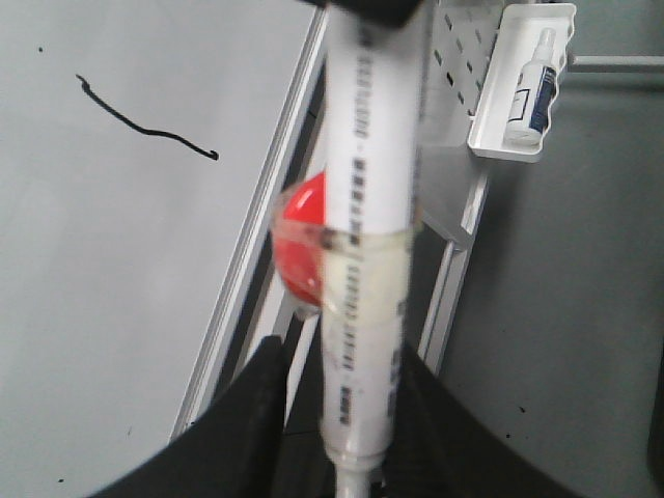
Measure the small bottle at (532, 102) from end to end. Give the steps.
True size ≈ 14.2 cm
Edges: (523, 144), (549, 28)
Size in the image = √((549 - 523)² + (144 - 28)²) = 119 px
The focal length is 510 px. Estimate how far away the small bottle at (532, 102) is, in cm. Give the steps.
Depth = focal length × true size / size in the image = 510 × 14.2 / 119 = 60.9 cm
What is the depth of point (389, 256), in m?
0.08
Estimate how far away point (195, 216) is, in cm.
27.4
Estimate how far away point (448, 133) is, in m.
0.57
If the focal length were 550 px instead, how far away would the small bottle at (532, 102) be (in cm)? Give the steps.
Depth = focal length × true size / size in the image = 550 × 14.2 / 119 = 65.6 cm
